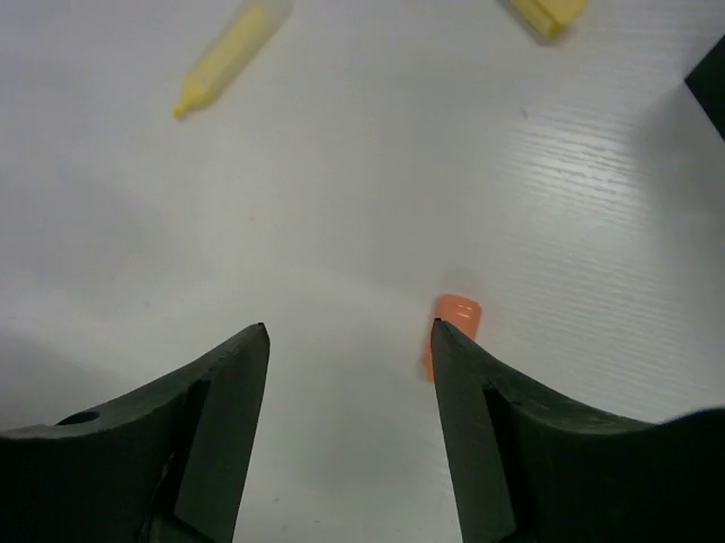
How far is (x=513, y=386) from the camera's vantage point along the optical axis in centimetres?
9.0

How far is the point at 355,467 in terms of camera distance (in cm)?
25.8

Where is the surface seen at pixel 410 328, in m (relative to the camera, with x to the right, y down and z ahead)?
(0.025, 0.030, 0.248)

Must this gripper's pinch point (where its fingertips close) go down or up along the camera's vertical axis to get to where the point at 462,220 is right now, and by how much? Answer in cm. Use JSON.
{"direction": "up", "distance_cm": 4.8}

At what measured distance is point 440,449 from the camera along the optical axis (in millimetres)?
242

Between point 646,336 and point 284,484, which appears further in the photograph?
point 284,484

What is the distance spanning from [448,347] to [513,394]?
0.034 meters

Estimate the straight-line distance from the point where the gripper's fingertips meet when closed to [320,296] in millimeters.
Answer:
118

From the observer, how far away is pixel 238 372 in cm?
11.3

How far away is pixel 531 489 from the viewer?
0.061 m

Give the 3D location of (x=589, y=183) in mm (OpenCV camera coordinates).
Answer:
(111, -45, 219)

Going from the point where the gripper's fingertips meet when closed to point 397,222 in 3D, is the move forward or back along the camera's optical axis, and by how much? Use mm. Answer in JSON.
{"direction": "forward", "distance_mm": 101}

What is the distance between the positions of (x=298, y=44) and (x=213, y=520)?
0.259 m

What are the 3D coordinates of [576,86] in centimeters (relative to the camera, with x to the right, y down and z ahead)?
(10.5, -9.4, 22.0)

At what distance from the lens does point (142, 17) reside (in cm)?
30.7

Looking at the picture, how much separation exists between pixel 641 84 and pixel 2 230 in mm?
446

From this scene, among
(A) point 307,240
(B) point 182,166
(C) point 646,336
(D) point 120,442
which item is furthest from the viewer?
(B) point 182,166

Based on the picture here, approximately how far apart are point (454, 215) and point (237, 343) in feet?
0.501

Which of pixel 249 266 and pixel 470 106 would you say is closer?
pixel 470 106

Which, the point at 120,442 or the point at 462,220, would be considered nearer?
the point at 120,442

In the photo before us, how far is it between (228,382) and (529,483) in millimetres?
71

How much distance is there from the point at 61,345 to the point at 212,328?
0.448 feet

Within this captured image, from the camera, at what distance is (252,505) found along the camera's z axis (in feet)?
0.918

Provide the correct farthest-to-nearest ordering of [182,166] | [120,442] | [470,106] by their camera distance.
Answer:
[182,166] → [470,106] → [120,442]

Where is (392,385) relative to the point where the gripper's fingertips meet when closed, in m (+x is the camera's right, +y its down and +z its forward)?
(0.021, 0.043, 0.102)

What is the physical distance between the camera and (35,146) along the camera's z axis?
34.0 centimetres

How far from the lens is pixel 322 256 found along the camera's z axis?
0.868ft
